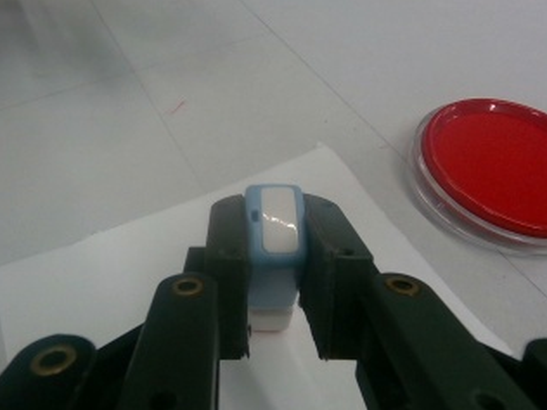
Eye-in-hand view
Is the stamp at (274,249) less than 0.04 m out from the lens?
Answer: no
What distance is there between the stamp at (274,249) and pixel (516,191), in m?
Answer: 0.12 m
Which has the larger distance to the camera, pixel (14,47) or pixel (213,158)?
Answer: pixel (14,47)
